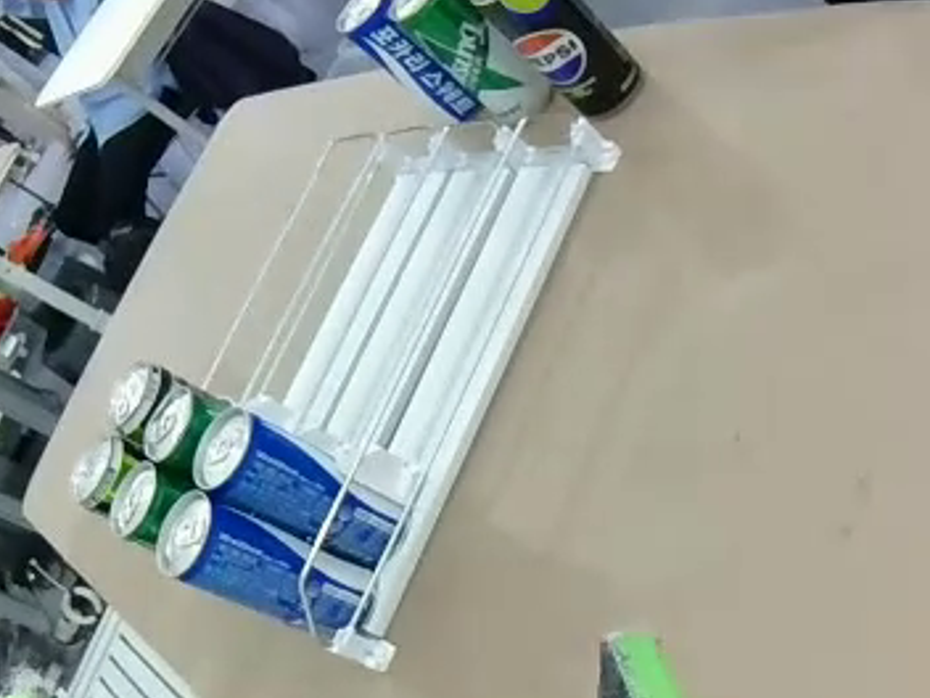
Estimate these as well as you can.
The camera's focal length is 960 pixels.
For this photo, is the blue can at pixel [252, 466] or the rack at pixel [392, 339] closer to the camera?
the blue can
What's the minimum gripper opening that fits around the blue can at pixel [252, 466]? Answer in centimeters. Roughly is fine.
about 5 centimeters
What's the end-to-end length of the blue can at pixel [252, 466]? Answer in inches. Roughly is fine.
about 5 inches
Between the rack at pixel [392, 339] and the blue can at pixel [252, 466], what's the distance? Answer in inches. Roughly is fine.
about 8 inches
